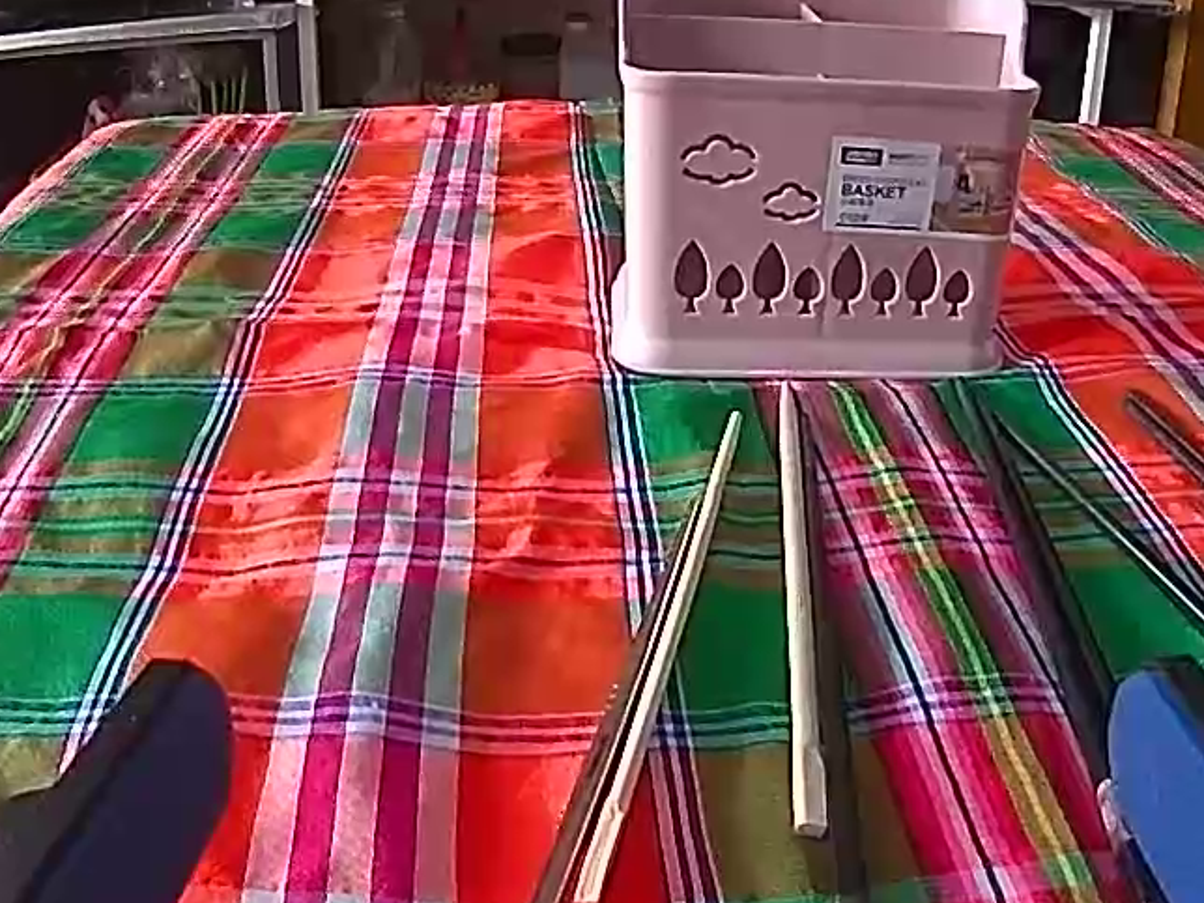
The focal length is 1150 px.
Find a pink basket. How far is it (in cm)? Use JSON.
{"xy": [814, 176], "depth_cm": 39.4}
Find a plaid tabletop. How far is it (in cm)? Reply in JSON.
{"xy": [243, 501], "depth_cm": 32.8}
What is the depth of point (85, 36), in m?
1.172
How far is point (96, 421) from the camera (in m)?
0.360
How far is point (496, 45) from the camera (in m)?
1.636
